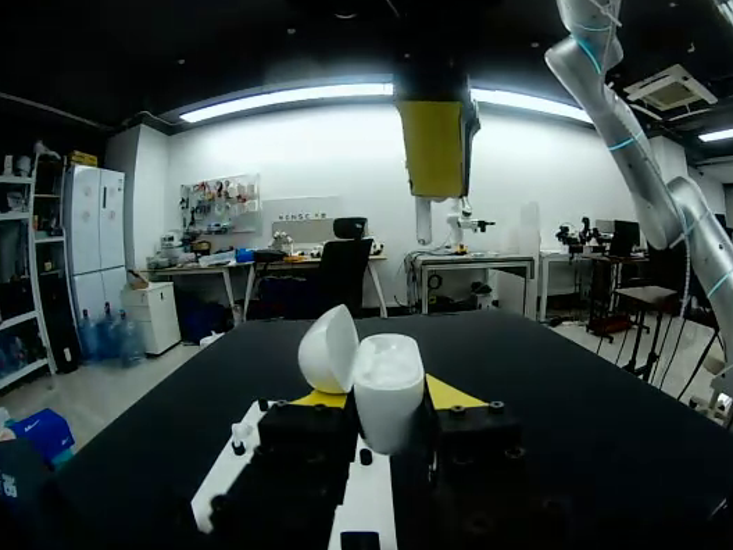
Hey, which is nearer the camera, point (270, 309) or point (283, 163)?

point (270, 309)

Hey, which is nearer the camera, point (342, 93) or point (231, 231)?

point (342, 93)

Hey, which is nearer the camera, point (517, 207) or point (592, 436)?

point (592, 436)

